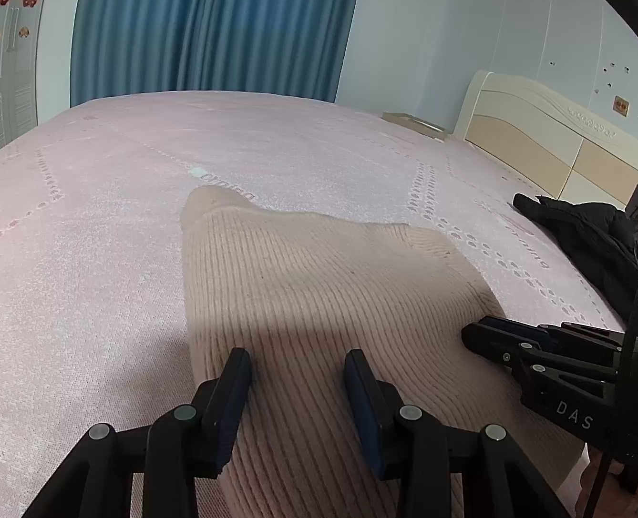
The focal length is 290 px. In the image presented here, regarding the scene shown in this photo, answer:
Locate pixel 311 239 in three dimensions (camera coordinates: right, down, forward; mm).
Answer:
(-5, -13, 197)

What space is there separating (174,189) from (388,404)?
32.5 cm

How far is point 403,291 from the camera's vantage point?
0.166m

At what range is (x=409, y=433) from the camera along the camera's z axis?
0.065m

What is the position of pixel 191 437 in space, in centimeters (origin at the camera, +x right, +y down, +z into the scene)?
(-3.3, 4.7, 6.2)

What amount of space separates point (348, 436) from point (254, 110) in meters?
0.896

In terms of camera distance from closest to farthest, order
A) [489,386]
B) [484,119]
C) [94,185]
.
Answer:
1. [489,386]
2. [94,185]
3. [484,119]

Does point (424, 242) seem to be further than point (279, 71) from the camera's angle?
No

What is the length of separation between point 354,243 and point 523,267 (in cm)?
32.6

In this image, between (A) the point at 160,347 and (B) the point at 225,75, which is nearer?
(A) the point at 160,347

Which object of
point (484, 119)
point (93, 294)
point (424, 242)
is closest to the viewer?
point (93, 294)

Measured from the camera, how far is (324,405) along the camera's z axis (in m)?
0.104

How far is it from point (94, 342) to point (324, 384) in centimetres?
14.2

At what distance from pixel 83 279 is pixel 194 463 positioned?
19.3cm

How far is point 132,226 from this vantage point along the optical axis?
0.238m

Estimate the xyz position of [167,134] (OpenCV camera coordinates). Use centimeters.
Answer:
(-29.2, -25.4, 48.9)

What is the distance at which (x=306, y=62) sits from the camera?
66.21 inches

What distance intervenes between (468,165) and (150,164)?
986 mm

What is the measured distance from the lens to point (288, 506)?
7.2 centimetres

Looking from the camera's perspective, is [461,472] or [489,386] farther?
[489,386]

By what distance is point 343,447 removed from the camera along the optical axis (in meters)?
0.092

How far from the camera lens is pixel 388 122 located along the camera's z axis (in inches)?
49.47

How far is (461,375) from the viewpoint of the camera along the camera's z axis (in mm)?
136
